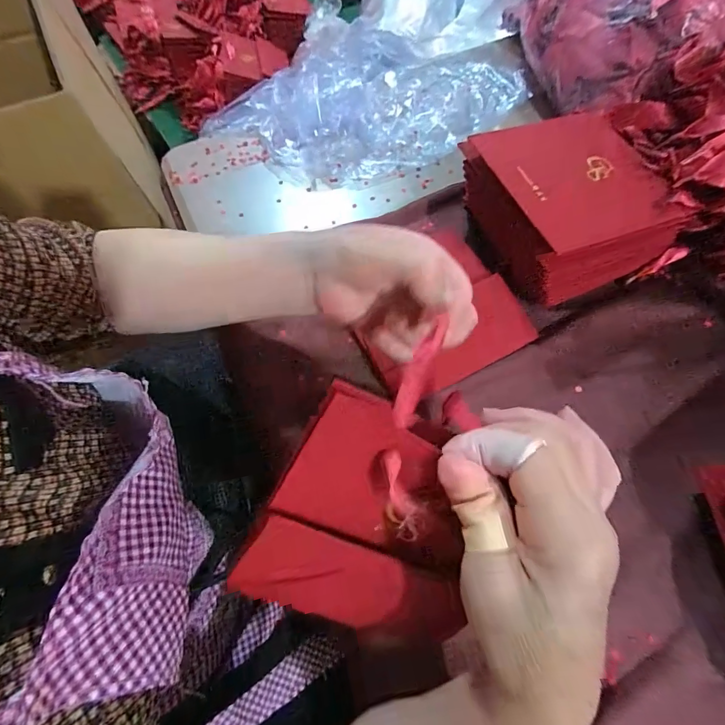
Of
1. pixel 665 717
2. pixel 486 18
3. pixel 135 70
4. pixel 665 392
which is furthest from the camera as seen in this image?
pixel 135 70

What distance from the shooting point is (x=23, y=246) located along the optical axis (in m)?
0.240

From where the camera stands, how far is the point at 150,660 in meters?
0.218

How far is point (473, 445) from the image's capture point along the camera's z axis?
0.583 feet

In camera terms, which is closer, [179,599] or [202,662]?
[179,599]

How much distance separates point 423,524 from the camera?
0.213 meters

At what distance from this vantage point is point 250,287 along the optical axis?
29.0cm

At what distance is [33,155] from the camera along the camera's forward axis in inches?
16.64

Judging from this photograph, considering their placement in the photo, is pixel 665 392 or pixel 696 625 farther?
pixel 665 392

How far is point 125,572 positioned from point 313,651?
0.992 feet

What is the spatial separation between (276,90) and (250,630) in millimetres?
579

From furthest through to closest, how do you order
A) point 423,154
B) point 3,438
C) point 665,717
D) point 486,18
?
1. point 486,18
2. point 423,154
3. point 665,717
4. point 3,438

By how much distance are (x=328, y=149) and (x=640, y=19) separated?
31.1cm

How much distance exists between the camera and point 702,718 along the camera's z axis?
0.783 feet

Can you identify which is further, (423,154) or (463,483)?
(423,154)

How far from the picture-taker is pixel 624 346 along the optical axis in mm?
336

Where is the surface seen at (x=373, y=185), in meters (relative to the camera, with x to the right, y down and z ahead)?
(0.012, -0.191, 0.424)

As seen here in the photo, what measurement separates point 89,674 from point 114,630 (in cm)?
1.9

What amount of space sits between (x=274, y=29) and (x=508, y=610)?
3.651ft

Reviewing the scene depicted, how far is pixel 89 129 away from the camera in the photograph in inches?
16.37

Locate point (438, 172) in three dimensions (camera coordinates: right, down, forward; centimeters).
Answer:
(8.3, -20.7, 42.9)

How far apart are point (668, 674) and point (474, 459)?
0.723ft

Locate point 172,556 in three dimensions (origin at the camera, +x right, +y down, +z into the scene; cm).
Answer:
(-12.1, 12.4, 25.0)
